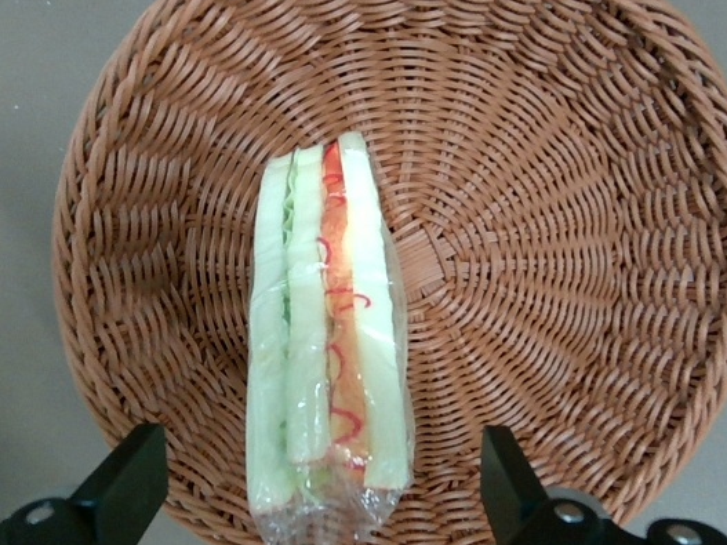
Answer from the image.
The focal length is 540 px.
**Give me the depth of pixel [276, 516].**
15.3 cm

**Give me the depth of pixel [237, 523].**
23.5 cm

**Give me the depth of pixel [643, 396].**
25.0 cm

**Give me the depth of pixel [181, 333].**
25.7 cm

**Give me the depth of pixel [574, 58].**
23.4 cm

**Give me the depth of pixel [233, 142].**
24.8 cm

